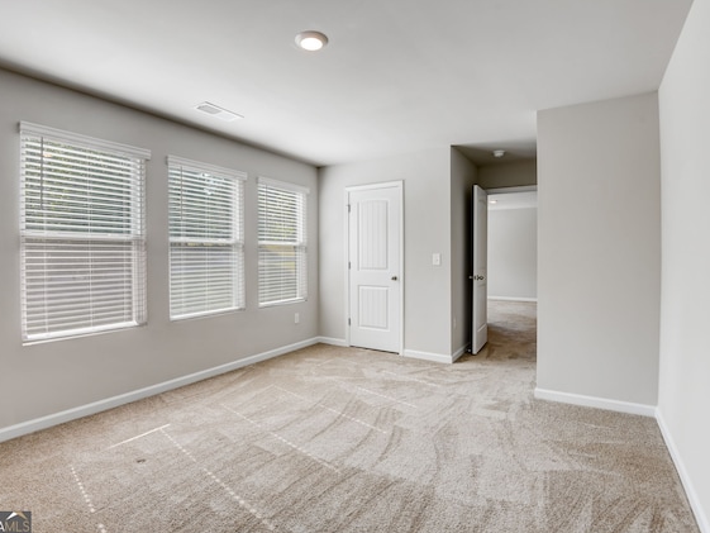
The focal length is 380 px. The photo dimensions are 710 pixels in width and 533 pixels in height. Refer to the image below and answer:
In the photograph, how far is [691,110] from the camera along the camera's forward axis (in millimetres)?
2035

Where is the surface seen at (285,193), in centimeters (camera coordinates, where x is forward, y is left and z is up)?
(490, 90, 94)

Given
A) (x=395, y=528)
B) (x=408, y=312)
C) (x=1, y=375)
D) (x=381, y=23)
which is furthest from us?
(x=408, y=312)

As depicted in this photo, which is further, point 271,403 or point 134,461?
point 271,403

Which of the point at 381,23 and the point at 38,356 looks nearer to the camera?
the point at 381,23

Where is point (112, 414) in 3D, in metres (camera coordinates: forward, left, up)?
(2.99, 1.91, -1.17)

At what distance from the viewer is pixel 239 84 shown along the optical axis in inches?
110

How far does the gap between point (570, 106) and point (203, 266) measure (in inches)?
145

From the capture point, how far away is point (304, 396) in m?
3.39

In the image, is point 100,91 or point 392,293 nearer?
point 100,91

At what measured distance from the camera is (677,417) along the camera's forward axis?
228cm

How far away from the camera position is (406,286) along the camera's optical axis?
15.5 feet

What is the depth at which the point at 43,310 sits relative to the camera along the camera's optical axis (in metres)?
2.75

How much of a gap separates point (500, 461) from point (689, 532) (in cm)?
87

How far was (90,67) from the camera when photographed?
254 cm

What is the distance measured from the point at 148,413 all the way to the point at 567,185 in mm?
3900

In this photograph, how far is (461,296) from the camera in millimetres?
4703

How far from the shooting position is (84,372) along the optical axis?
294cm

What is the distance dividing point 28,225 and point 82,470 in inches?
66.6

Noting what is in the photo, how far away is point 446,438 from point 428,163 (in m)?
3.09

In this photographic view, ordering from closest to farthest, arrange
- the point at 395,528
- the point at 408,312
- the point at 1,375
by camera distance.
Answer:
the point at 395,528 < the point at 1,375 < the point at 408,312

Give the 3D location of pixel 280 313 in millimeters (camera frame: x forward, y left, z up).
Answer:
(4793, 941, -591)

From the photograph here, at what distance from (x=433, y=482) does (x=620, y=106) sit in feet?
10.2
